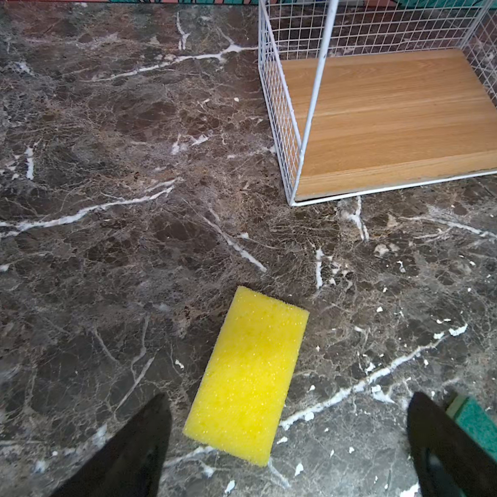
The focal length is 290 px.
wrist frame vert delta from the tool axis to the yellow sponge at (234, 417) ... down by 12 cm
gap fingertips the green sponge at (465, 411) ... 22 cm
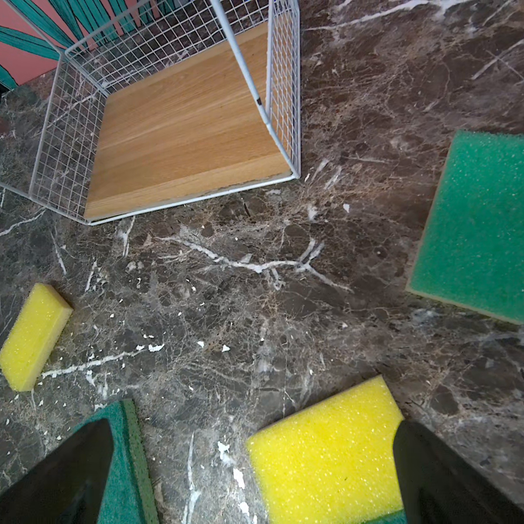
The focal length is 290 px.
wrist frame vert delta from the tool axis to the green sponge at (494, 217) ... up by 3 cm
gap fingertips the yellow sponge at (45, 311) ... 39 cm
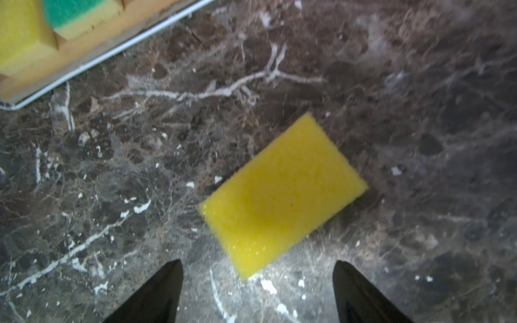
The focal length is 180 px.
wrist frame vert delta from the tool axis to the green sponge at (72, 17) ... up by 13 cm
gap fingertips the yellow sponge at (299, 182) ... 7 cm
